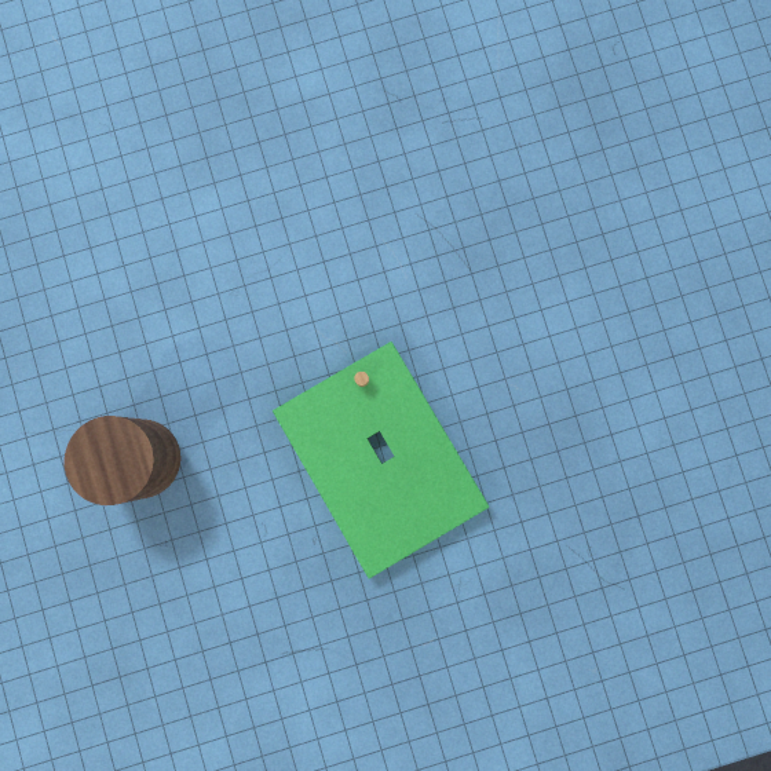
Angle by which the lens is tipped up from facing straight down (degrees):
5
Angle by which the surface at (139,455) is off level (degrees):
0
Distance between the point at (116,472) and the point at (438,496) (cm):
14.2
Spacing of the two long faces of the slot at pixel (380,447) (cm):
0.7
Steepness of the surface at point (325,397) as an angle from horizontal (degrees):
0
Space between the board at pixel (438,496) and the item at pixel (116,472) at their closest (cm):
4.8
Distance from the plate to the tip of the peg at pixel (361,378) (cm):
0.8
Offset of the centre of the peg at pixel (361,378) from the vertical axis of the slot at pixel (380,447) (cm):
3.3
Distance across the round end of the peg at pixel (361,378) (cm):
0.6
